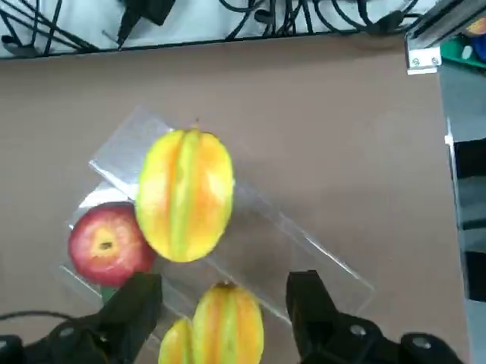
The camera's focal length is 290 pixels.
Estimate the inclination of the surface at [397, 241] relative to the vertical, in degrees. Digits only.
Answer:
90
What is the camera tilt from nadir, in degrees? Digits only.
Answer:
4
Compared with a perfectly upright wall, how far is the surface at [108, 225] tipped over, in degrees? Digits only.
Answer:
80
